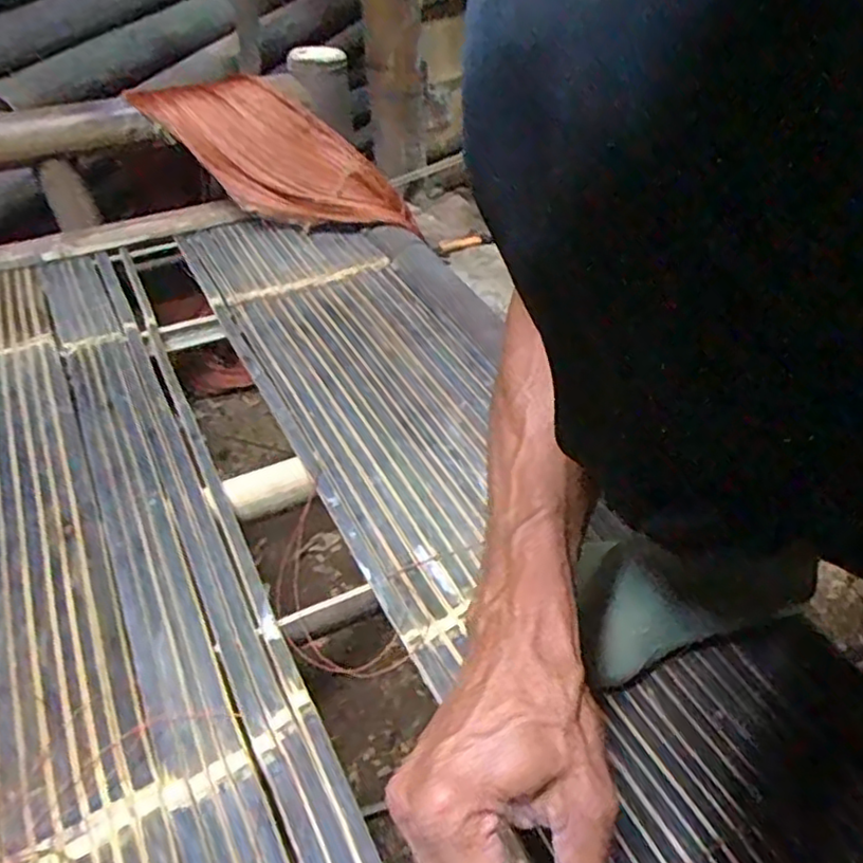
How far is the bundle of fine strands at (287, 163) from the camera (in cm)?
89.1
